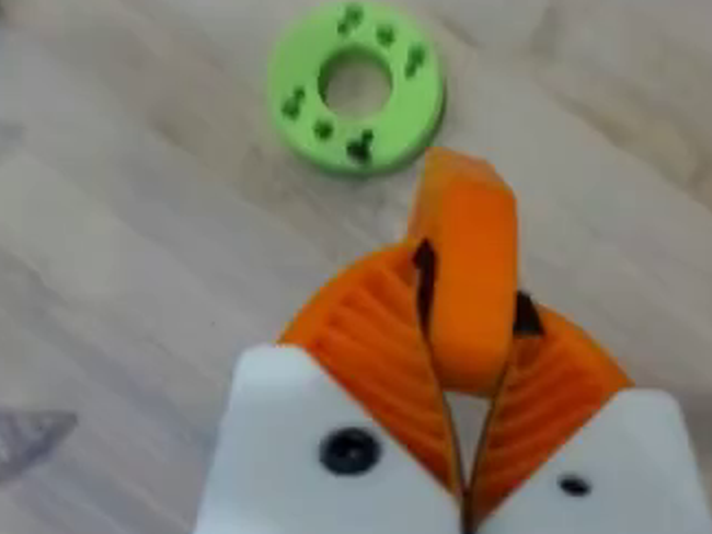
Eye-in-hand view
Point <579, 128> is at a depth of 16 in.
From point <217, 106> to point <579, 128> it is 7 in.
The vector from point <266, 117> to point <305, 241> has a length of 3 in.
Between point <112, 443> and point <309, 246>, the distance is 5 in.
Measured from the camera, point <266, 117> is 17 in away.
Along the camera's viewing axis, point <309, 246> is 16 in out.
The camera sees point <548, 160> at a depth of 16 in.
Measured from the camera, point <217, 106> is 17 in away.
